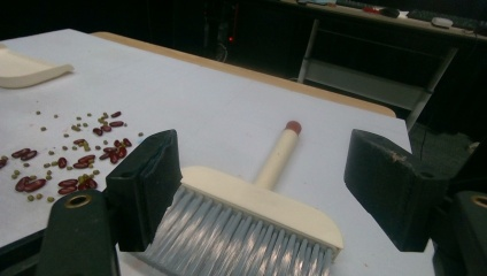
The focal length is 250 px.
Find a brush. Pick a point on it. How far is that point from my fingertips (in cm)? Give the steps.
Where the fingertips would meet: pixel (262, 152), depth ≈ 11.2 cm
Brush: pixel (237, 230), depth ≈ 20.7 cm
Ahead = object depth − fingertip depth = 20.7 − 11.2 = 9.5 cm
Right of the fingertips ≈ -1.4 cm
Down from the fingertips ≈ 7.0 cm
Distance = √(ahead² + right² + down²) = √(9.5² + (-1.4)² + 7.0²) = 11.9 cm
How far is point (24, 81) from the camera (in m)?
0.374
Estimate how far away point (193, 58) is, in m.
0.625
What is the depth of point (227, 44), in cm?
209.4
